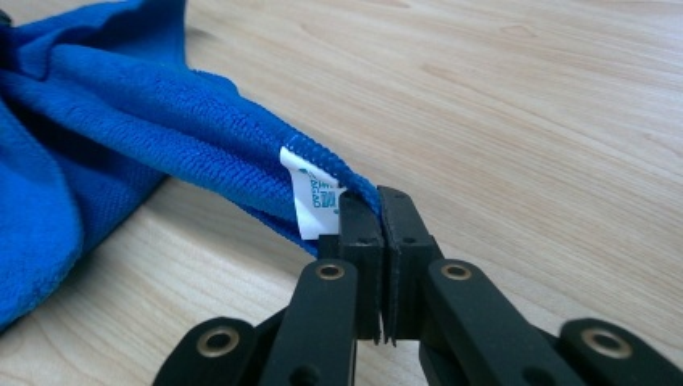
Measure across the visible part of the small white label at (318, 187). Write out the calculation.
Real size ≈ 1.3 cm
Edge pixels: (293, 195), (336, 183)
Apparent size = √((336 − 293)² + (195 − 183)²) = 45 px
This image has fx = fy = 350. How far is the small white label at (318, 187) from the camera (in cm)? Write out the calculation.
Depth = focal length × real size ÷ apparent size = 350 × 1.3 ÷ 45 = 10.1 cm
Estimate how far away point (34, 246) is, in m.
0.139
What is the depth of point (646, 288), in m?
0.134
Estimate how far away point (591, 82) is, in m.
0.192
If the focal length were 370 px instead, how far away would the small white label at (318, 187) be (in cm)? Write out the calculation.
Depth = focal length × real size ÷ apparent size = 370 × 1.3 ÷ 45 = 10.7 cm
